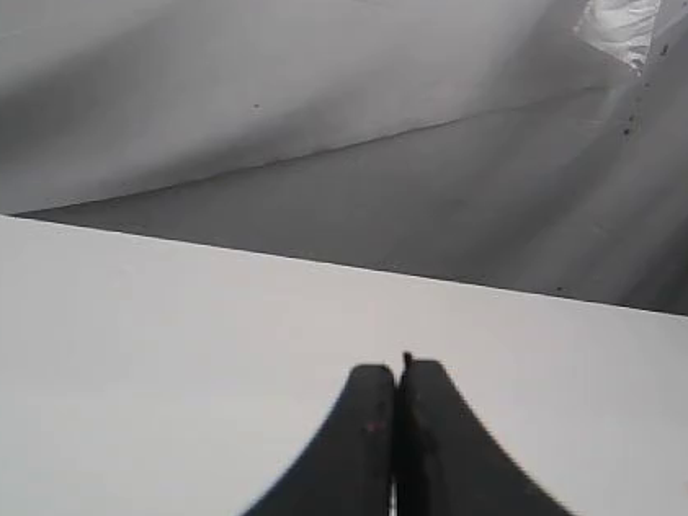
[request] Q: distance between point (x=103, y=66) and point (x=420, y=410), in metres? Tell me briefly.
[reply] Going straight from point (x=103, y=66) to point (x=420, y=410) covers 0.942 metres.
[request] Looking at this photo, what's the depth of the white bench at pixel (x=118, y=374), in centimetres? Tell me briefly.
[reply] The distance from the camera to the white bench at pixel (x=118, y=374) is 52.1 centimetres.
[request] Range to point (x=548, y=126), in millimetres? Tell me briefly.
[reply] In this image, the depth of point (x=548, y=126) is roughly 1176 millimetres.
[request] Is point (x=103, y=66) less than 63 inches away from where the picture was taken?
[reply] yes
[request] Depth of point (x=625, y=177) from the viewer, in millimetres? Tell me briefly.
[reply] From the viewpoint of this photo, point (x=625, y=177) is 1261 millimetres away.
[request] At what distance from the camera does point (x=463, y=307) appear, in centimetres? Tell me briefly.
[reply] The distance between the lens and point (x=463, y=307) is 76.3 centimetres.
